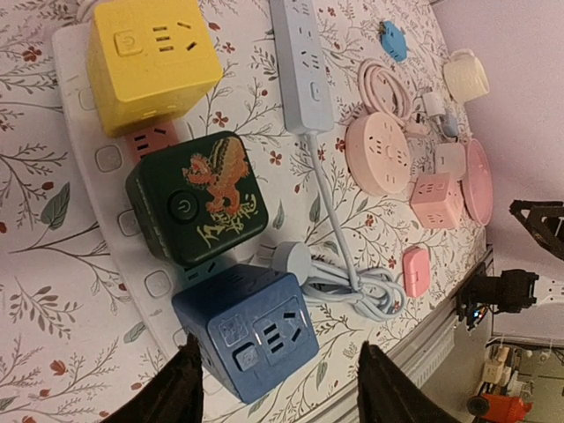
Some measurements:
the spot at [210, 351] vs the spot at [464, 196] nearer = spot at [210, 351]
the spot at [432, 333] camera depth (centimeters) = 44
lens-to-spot at [247, 359] distance (centimeters) = 14
farthest of the spot at [429, 55] and the spot at [260, 323] = spot at [429, 55]
range to the spot at [426, 25] (centimeters) = 57
the spot at [432, 333] → the spot at [426, 25] length (centimeters) = 67
